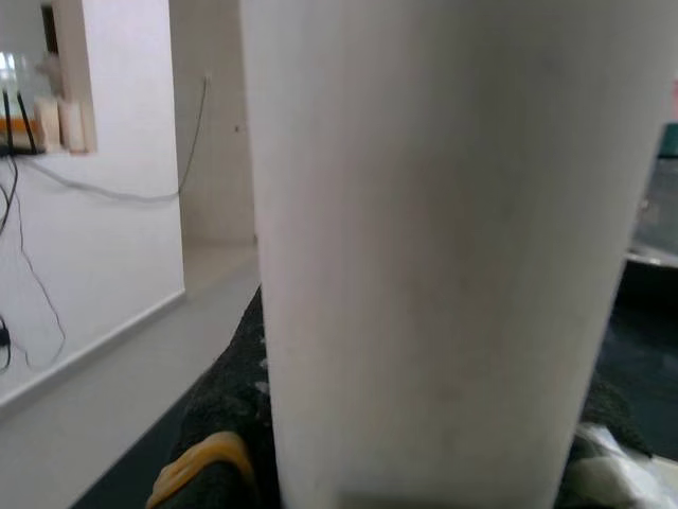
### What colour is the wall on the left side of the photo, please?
White

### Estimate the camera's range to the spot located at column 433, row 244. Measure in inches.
About 1.9 inches

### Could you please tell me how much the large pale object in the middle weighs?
I can't tell from the photo.

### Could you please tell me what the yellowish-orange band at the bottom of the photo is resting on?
It is resting on a dark, rough-textured surface.

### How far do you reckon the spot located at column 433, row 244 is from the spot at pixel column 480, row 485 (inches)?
About 1.5 inches

